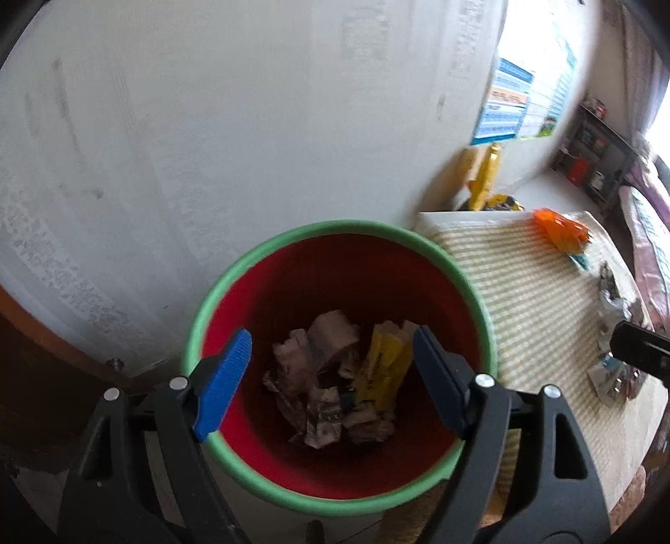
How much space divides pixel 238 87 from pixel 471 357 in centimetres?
36.6

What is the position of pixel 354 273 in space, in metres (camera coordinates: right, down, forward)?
(0.023, 0.012, 0.280)

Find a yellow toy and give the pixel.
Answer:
(486, 176)

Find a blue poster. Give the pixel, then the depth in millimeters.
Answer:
[507, 105], 548 millimeters

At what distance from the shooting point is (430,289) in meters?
0.241

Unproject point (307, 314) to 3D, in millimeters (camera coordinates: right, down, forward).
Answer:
(-33, 64, 319)

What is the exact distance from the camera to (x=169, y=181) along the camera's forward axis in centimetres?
26.4

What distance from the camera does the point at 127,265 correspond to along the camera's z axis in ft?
0.978

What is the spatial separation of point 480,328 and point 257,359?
0.258m

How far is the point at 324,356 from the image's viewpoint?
1.047 feet

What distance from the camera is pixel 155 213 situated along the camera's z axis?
0.921ft

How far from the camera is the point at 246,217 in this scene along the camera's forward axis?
1.258 ft

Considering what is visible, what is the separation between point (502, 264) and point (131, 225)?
47.9cm

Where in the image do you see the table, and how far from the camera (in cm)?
(536, 301), 23.4 cm

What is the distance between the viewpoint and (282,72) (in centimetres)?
24.3

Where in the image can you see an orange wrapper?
(561, 230)

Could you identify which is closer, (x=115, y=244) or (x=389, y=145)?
(x=115, y=244)

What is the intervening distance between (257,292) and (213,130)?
0.652ft

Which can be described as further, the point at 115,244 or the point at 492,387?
the point at 115,244

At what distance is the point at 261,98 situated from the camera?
10.13 inches

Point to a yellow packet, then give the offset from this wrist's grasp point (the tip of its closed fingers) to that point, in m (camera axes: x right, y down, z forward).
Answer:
[383, 364], offset (0.060, 0.086, 0.156)

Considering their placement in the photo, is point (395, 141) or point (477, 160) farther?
point (477, 160)
